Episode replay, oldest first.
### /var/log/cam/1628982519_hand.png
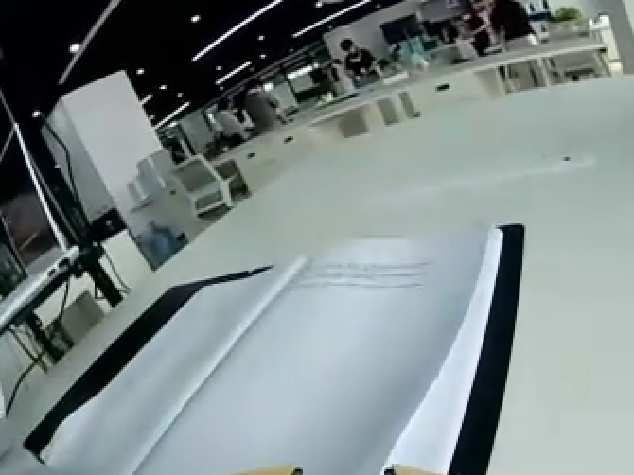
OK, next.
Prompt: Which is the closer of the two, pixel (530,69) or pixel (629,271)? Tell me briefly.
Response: It's pixel (629,271).

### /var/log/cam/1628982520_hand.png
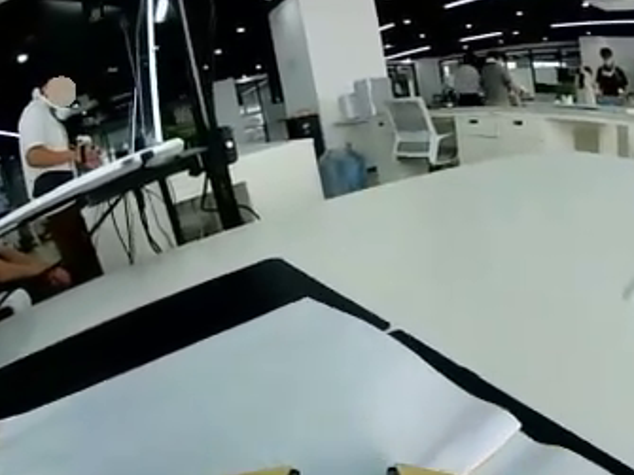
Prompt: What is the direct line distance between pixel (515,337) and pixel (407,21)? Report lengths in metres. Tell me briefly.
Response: 6.13 m or so.

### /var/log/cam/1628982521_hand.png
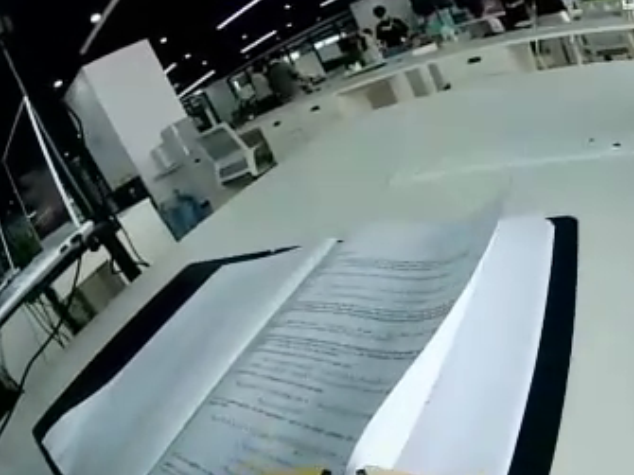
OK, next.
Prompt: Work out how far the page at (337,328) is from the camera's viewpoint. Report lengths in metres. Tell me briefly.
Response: The page at (337,328) sits about 0.23 m away.

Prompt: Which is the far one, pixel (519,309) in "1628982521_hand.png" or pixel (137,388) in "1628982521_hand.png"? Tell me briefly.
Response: Pixel (137,388) in "1628982521_hand.png" is farther.

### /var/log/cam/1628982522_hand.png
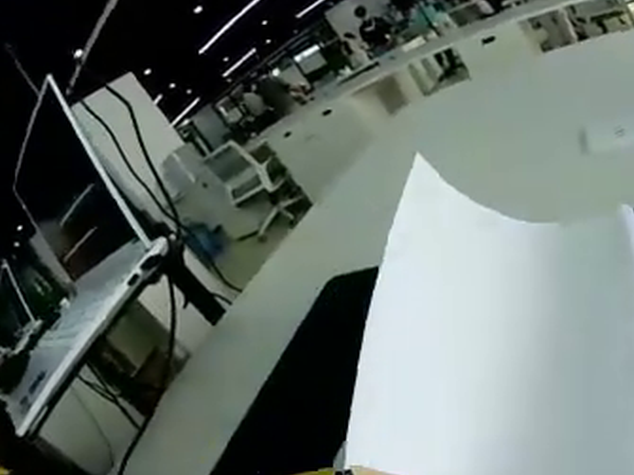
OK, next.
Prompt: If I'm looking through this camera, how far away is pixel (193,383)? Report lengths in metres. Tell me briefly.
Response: That's 0.40 m.

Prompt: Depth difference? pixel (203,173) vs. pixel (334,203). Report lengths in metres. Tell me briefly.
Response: Around 2.91 m deeper.

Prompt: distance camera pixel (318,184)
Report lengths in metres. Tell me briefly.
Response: Around 2.99 m.

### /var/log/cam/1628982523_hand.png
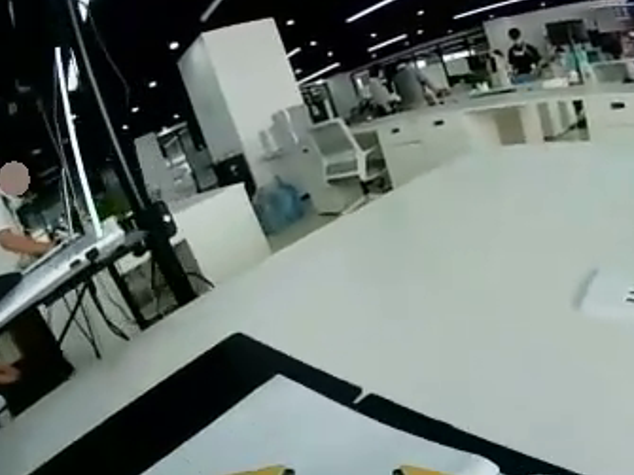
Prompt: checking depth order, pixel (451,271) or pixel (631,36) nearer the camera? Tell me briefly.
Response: Pixel (451,271) sits closer.

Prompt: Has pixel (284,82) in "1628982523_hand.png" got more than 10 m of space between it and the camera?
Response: No.

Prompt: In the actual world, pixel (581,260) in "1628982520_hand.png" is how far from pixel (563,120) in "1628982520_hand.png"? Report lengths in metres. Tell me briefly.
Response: About 2.41 m, straight-line.

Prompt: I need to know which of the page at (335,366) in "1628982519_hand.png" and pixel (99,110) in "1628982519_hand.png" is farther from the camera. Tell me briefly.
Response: Pixel (99,110) in "1628982519_hand.png" is the farther one.

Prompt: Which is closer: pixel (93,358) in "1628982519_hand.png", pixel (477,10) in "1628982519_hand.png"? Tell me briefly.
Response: Pixel (93,358) in "1628982519_hand.png" is closer.

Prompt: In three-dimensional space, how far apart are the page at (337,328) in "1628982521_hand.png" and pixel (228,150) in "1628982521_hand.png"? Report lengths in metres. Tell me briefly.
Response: Looks like 3.34 m.

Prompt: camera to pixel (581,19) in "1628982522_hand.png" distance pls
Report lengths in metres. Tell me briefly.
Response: I'd estimate 2.88 m.

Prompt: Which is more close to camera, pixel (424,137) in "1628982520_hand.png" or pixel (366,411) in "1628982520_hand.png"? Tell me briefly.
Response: Pixel (366,411) in "1628982520_hand.png", I think.

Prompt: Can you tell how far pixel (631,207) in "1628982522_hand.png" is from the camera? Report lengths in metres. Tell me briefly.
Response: About 0.23 m.

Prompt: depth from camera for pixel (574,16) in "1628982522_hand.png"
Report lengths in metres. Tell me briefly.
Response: 2.89 m, roughly.

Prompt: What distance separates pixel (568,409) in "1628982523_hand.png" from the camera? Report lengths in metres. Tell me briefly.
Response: I'd say 0.15 m.

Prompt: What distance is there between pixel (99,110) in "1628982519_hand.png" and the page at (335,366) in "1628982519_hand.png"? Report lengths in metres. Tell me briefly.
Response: Around 5.05 m.

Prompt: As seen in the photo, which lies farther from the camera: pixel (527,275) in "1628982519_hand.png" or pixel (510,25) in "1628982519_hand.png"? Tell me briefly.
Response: Pixel (510,25) in "1628982519_hand.png".

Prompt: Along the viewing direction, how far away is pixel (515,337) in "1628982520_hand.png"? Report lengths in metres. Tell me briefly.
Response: Maybe 0.19 m.

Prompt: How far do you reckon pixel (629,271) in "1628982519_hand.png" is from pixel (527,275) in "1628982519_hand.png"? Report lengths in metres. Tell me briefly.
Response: Roughly 0.07 m in a straight line.

